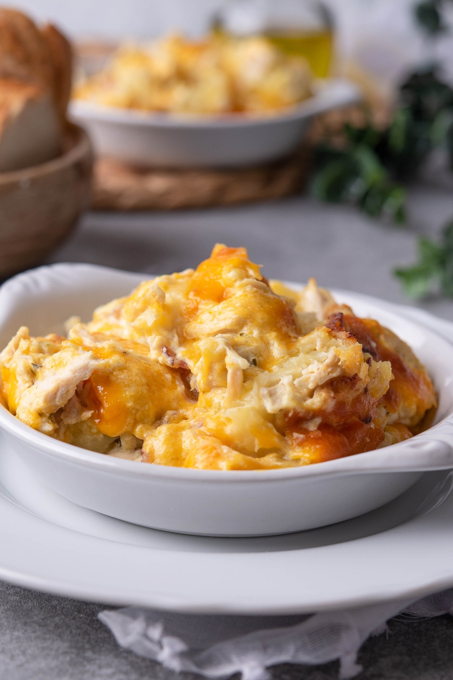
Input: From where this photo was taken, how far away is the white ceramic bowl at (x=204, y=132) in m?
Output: Around 0.824m.
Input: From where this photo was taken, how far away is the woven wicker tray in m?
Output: Around 0.856m.
